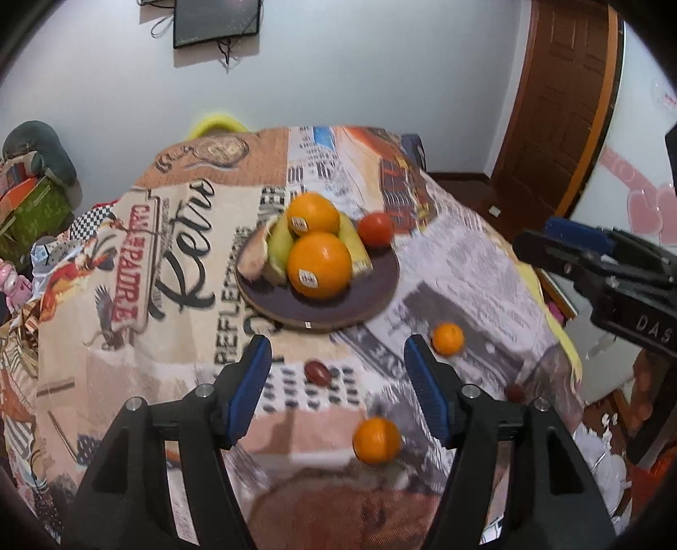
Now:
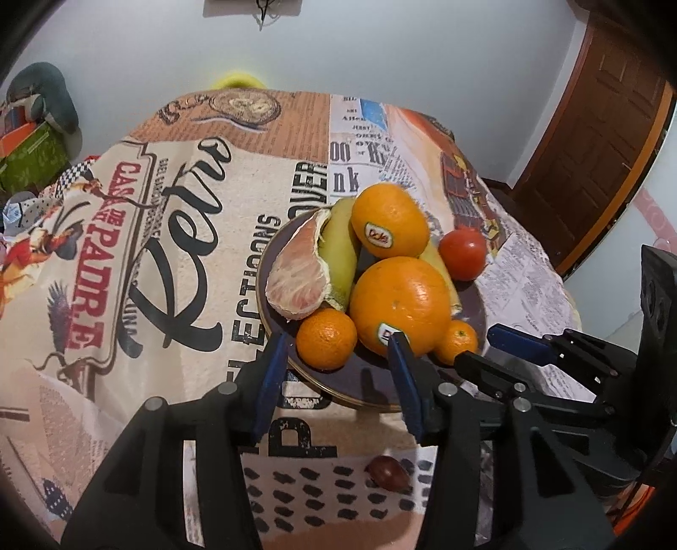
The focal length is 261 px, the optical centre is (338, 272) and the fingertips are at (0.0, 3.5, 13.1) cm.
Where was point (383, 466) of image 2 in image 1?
[314, 369]
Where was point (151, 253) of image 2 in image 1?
[167, 260]
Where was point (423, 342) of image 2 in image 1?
[329, 280]
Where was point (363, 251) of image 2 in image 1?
[297, 236]
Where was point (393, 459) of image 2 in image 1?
[322, 364]
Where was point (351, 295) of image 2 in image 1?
[287, 262]
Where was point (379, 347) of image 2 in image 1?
[303, 289]
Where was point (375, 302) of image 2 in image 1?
[296, 261]
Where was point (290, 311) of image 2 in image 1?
[248, 272]
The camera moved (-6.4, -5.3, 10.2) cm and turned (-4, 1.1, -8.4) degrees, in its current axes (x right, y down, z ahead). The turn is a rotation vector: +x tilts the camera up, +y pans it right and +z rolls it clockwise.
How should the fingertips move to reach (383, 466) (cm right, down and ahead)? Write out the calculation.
In image 1: (314, 369)
Lens distortion: too large to triangulate
Estimated depth ≈ 11.9 cm
Right of the camera ≈ 2.6 cm
Down from the camera ≈ 11.3 cm
Offset = (right, down, depth) - fingertips = (2.6, 11.3, 11.9) - (0.0, 3.5, 13.1) = (2.6, 7.8, -1.2) cm
Between the fingers? no
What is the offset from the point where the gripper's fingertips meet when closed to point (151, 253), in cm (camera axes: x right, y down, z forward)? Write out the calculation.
In image 1: (167, 260)
Lens distortion: too large to triangulate
Estimated depth ≈ 17.9 cm
Right of the camera ≈ -15.9 cm
Down from the camera ≈ -1.6 cm
Offset = (right, down, depth) - fingertips = (-15.9, -1.6, 17.9) - (0.0, 3.5, 13.1) = (-15.9, -5.1, 4.8) cm
Between the fingers? no
